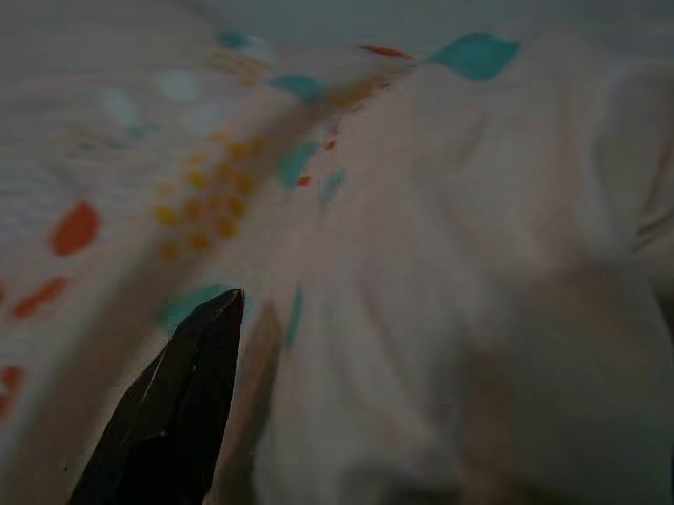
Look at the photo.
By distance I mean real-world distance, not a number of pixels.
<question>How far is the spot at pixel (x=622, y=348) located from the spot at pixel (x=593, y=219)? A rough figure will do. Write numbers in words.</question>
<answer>two centimetres</answer>
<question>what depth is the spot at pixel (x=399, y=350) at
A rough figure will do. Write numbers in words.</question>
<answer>seven centimetres</answer>
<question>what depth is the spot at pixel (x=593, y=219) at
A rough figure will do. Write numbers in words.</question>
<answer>seven centimetres</answer>
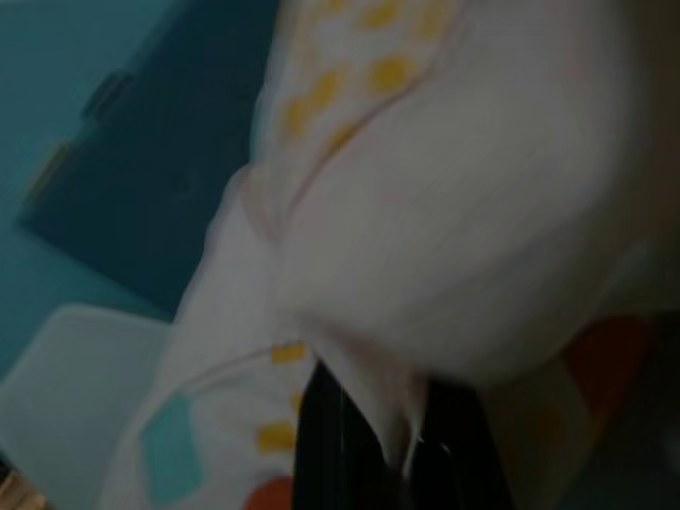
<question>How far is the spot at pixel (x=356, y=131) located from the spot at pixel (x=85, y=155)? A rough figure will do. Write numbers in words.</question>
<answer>ninety-five centimetres</answer>
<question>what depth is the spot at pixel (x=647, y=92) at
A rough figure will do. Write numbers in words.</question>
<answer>seven centimetres</answer>
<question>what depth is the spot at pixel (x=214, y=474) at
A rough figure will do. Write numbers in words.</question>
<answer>eleven centimetres</answer>
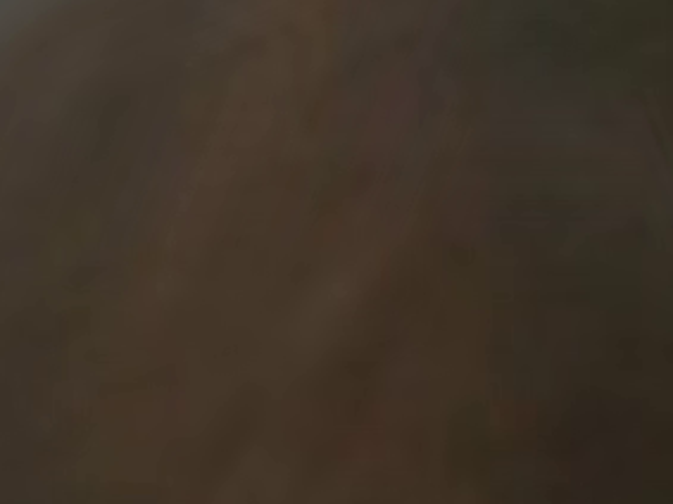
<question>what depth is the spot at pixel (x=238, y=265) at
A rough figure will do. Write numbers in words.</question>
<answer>nine centimetres</answer>
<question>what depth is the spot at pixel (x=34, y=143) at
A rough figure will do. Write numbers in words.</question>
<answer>ten centimetres</answer>
